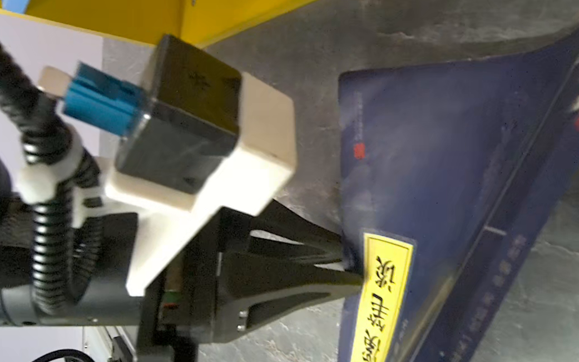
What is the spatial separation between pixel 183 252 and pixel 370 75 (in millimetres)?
124

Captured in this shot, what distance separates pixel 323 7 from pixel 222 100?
15.7 centimetres

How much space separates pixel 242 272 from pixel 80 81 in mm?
96

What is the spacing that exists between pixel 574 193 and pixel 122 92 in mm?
156

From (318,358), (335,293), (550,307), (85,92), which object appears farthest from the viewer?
(318,358)

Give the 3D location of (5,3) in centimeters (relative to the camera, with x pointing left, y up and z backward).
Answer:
(19.7, 11.6, -27.5)

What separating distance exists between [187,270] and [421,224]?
106 mm

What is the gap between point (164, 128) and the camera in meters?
0.097

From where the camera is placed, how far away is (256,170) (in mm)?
107

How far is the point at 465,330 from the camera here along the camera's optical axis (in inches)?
3.85

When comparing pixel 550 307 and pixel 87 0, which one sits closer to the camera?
pixel 550 307

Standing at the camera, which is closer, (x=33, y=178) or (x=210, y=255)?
(x=33, y=178)

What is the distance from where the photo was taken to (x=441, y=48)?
174 millimetres

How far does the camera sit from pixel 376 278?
0.191m

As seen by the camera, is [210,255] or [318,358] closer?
[210,255]

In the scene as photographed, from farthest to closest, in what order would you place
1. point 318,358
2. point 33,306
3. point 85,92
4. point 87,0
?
point 87,0
point 318,358
point 33,306
point 85,92

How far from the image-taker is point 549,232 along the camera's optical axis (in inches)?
5.49

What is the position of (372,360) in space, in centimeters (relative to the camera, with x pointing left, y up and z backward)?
(-4.3, -8.4, -18.5)

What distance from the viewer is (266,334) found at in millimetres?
286

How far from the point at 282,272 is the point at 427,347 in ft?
0.276

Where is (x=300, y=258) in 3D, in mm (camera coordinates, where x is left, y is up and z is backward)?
(-7, -41, -211)

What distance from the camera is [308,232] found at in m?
0.195

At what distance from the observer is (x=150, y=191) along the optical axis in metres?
0.112
